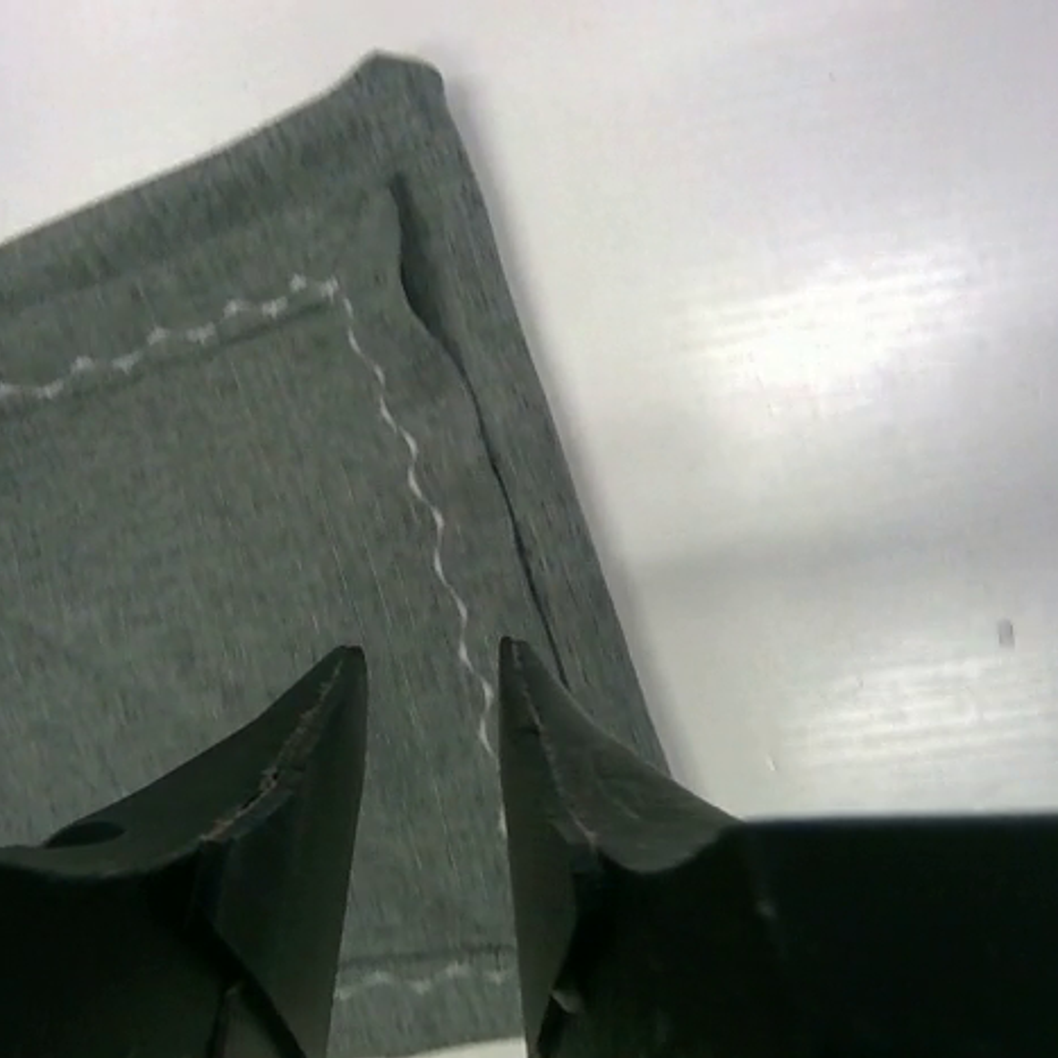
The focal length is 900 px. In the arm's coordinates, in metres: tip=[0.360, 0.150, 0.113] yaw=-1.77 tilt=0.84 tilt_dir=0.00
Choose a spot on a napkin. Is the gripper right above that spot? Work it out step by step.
Napkin: at (141, 522)
Going straight down, the gripper lands at: (510, 609)
Offset right in the picture: about -0.101 m
Offset up in the picture: about 0.022 m
Picture right, in the arm's axes = (cos(yaw), sin(yaw)) = (cos(-1.77), sin(-1.77)) = (-0.198, -0.980)
Picture up, in the arm's axes = (-sin(yaw), cos(yaw)) = (0.980, -0.198)
Move = offset right * picture right + offset up * picture up = -0.101 * (-0.198, -0.980) + 0.022 * (0.980, -0.198) = (0.042, 0.095) m
Goal = tip + move = (0.360, 0.150) + (0.042, 0.095) = (0.402, 0.245) m
Distance to move = sqrt(0.042^2 + 0.095^2) = 0.104 m
Lined up (within 0.02 m)? 0.104 >= 0.02, so no
